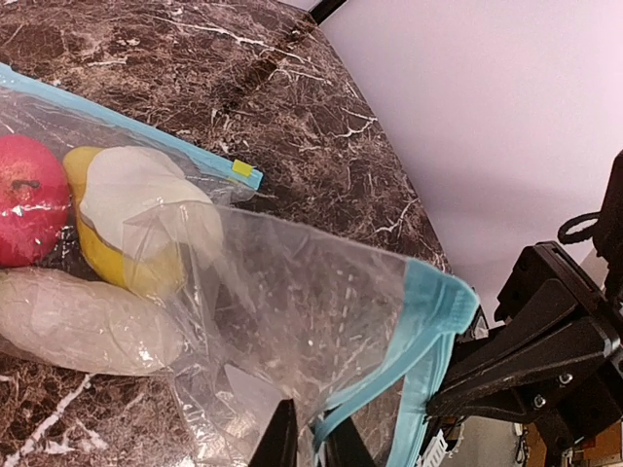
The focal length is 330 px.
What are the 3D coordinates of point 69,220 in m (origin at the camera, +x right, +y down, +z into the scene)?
(-0.140, -0.009, 0.166)

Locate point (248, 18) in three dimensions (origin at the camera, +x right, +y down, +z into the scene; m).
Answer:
(-0.087, -0.346, 0.454)

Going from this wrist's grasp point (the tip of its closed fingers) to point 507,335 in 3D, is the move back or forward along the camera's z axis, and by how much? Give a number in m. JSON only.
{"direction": "forward", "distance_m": 0.022}

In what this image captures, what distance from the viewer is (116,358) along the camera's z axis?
15.3 centimetres

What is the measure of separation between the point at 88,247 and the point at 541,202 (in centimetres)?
68.1

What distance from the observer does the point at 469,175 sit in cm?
60.1

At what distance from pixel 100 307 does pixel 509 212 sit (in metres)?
0.662

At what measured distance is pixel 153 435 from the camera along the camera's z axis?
0.190m

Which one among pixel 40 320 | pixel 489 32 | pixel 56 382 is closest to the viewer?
pixel 40 320

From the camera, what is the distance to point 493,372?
0.106 m

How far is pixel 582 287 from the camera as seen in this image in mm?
119

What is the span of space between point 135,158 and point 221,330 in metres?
0.120

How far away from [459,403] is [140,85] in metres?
0.355

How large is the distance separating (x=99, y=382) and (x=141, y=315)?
7.3 centimetres

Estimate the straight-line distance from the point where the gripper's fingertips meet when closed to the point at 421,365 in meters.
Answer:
0.041

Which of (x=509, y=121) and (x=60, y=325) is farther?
(x=509, y=121)

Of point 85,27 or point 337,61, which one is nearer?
point 85,27

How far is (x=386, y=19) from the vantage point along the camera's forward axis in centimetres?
60.9

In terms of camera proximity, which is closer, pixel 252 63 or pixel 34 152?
pixel 34 152

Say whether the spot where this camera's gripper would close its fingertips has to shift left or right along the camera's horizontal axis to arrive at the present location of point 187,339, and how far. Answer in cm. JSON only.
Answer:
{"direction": "left", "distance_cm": 7.5}

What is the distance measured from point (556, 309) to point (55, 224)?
0.843 feet

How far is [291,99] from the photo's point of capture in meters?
0.445

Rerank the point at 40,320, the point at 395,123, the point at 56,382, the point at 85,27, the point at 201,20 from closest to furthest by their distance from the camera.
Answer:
the point at 40,320
the point at 56,382
the point at 85,27
the point at 201,20
the point at 395,123

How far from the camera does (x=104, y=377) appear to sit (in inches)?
7.28

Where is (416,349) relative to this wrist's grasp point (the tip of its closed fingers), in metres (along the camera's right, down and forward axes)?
(0.032, -0.019, 0.001)

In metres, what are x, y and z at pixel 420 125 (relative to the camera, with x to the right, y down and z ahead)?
(0.242, -0.225, 0.639)

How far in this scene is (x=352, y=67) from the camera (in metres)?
0.694
